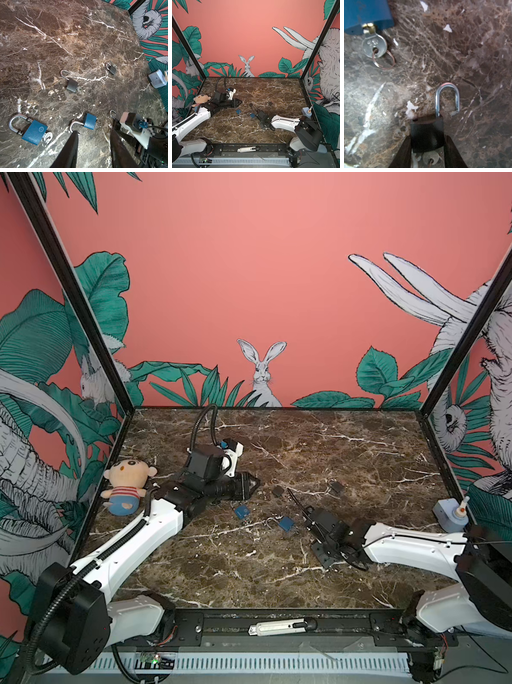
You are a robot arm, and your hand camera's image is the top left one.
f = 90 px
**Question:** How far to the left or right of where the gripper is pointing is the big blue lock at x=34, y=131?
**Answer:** Left: 4.8 in.

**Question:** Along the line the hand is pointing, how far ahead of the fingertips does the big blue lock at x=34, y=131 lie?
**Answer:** Around 2.9 in.

